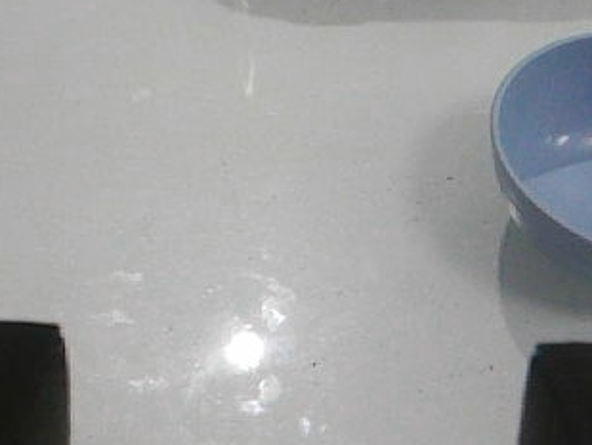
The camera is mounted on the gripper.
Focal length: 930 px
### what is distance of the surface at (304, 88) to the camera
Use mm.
488 mm

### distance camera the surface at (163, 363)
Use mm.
385 mm

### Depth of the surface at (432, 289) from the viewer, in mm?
408 mm

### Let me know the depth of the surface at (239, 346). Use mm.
390 mm

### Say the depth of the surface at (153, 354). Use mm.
389 mm

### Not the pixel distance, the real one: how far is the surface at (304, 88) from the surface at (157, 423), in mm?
199 mm

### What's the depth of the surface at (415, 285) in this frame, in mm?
408 mm

